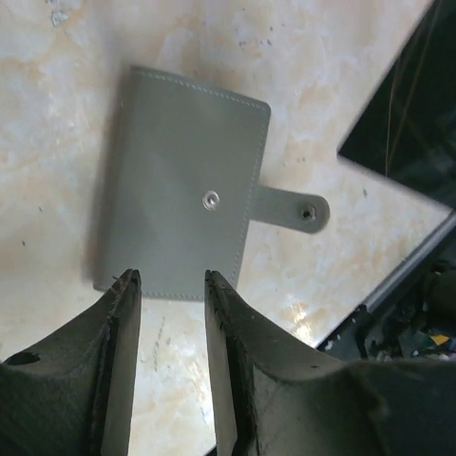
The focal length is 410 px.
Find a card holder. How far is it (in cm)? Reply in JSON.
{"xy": [186, 199], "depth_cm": 19.9}
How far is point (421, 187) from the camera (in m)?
0.125
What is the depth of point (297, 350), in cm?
8.2
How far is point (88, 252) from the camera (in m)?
0.199
